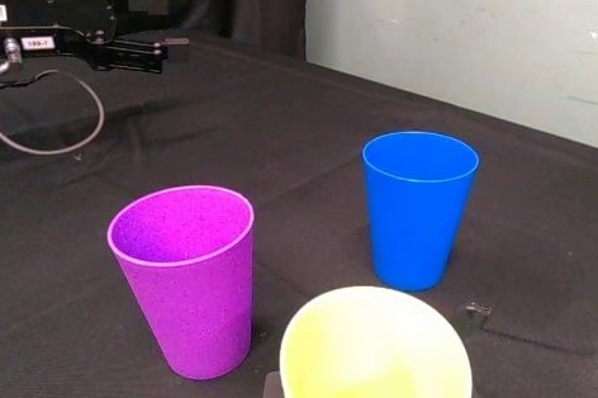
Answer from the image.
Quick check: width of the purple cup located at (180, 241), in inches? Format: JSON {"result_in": 2.1}
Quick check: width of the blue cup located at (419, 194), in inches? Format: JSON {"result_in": 2.1}
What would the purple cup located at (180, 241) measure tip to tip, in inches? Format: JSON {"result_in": 3.6}
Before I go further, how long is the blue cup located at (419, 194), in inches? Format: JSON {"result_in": 3.8}
